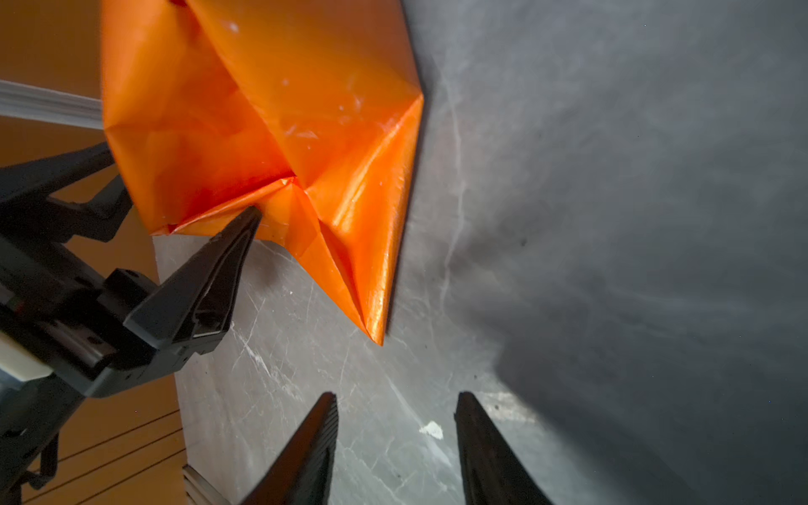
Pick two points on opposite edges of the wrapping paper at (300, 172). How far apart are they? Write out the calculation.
True size ≈ 11.5 cm
Opposite edges: (120, 172), (411, 172)
Size in pixels = 411 - 120 = 291 px
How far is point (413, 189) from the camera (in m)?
0.123
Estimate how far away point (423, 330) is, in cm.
12.7
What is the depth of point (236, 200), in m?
0.142
